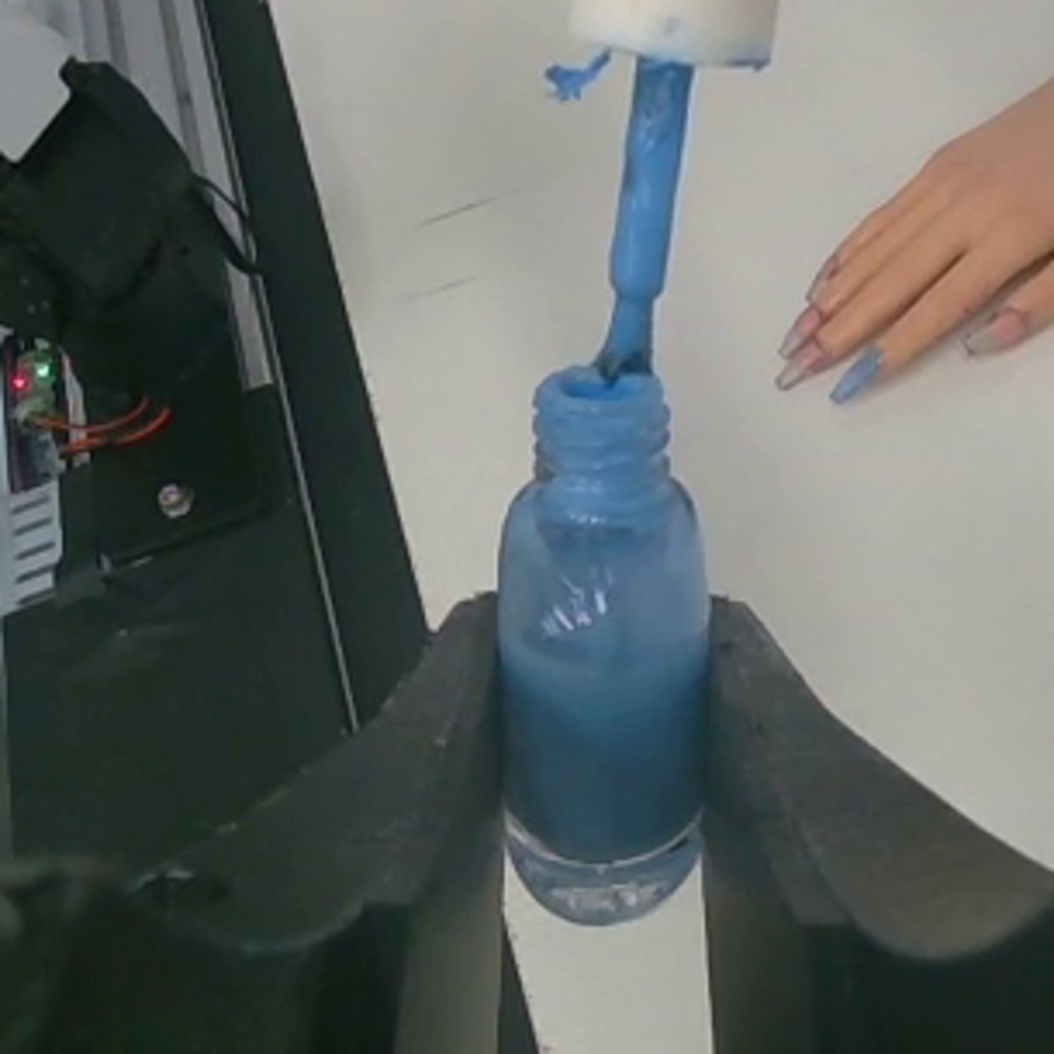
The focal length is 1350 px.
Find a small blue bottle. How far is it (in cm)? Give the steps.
Pixel: (599, 578)
Endpoints: (499, 647), (706, 647)
Apparent span = 706 − 499 = 207 px
True span ≈ 1.9 cm
Depth = focal length × true span ÷ apparent span = 1350 × 1.9 ÷ 207 = 12.4 cm
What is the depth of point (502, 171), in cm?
62.4
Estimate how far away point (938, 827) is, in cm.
8.7
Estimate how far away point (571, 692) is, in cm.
12.0
